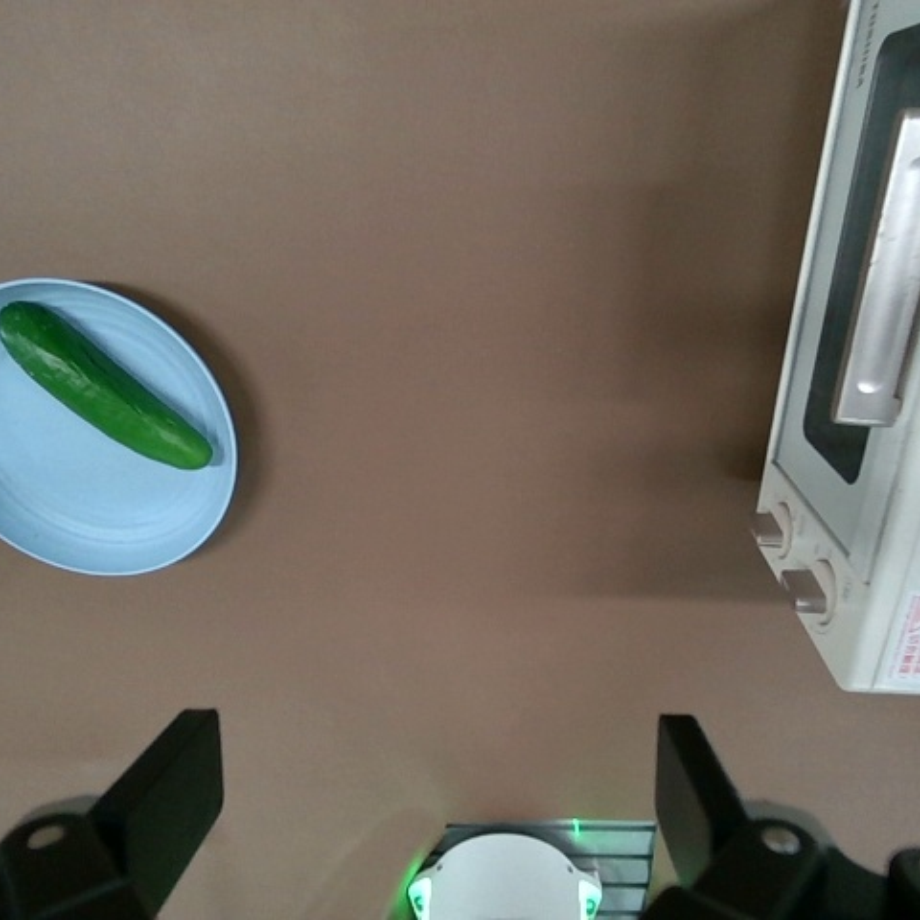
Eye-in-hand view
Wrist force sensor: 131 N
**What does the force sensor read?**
The wrist force sensor reads 131 N.

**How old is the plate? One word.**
Unknown

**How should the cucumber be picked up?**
Grip it gently around the middle so it doesn't bruise or slip.

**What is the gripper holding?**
Nothing

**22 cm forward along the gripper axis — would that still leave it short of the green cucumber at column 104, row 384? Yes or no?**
yes

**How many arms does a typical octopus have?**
Eight arms

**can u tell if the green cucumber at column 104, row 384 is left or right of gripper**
left

